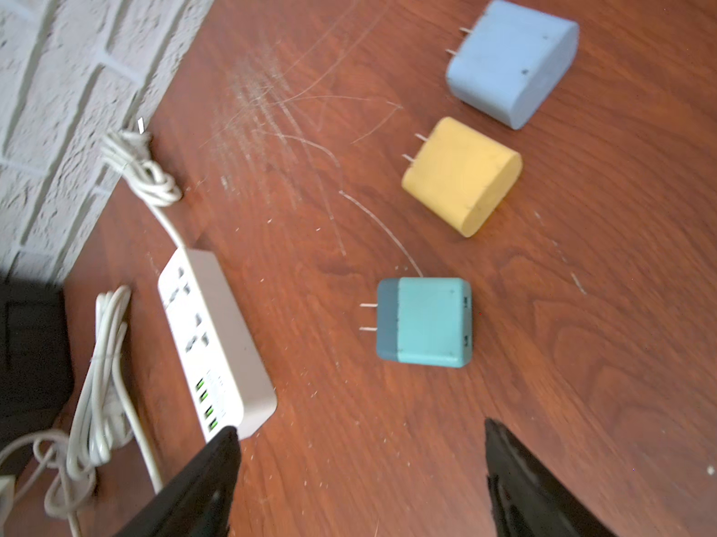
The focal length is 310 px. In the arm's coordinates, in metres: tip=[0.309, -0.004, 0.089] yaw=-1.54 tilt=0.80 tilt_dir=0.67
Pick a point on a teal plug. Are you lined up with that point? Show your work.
Teal plug: at (429, 321)
Going straight down, the gripper lands at: (448, 394)
Gap right in the image ~ 0.000 m
Gap up in the image ~ 0.036 m
Image right, in the arm's axes = (cos(yaw), sin(yaw)) = (cos(-1.54), sin(-1.54)) = (0.031, -1.000)
Image up, in the arm's axes = (-sin(yaw), cos(yaw)) = (1.000, 0.031)
Move = gap right * image right + gap up * image up = 0.000 * (0.031, -1.000) + 0.036 * (1.000, 0.031) = (0.036, 0.001) m
Target = tip + move = (0.309, -0.004) + (0.036, 0.001) = (0.345, -0.003) m
Distance to move = sqrt(0.036**2 + 0.001**2) = 0.036 m
Lined up (within 0.02 m)? 0.036 >= 0.02, so no
